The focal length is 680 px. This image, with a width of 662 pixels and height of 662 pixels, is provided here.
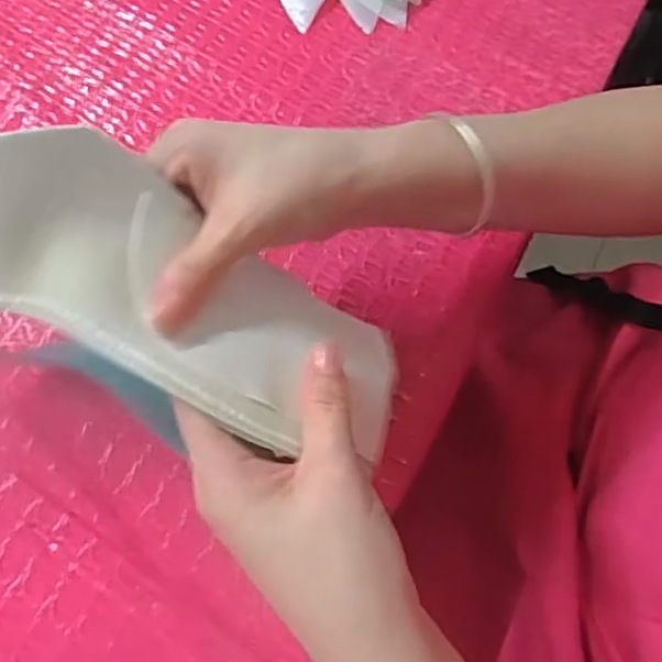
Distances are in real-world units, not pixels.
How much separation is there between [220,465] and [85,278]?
0.081m

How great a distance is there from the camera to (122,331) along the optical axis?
0.791 ft

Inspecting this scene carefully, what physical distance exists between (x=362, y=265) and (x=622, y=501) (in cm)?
19.7

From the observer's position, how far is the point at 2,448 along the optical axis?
34.5cm

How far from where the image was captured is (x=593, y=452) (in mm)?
447

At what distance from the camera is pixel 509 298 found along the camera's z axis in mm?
529

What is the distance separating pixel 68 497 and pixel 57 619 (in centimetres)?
5.0

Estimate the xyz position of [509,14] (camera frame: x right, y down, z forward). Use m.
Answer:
(0.118, -0.211, 0.425)

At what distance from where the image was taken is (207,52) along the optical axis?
41.0 centimetres

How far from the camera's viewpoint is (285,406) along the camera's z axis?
260mm

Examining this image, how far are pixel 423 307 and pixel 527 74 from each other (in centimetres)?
16.8

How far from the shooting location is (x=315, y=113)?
401 mm

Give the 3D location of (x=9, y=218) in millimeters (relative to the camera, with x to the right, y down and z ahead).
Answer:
(-113, -41, 229)

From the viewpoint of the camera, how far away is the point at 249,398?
253 mm

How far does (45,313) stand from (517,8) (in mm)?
361

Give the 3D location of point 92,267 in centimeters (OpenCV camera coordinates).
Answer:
(-8.7, -2.5, 24.2)

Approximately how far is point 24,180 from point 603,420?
0.368 metres

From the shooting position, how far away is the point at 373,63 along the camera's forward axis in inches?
16.31
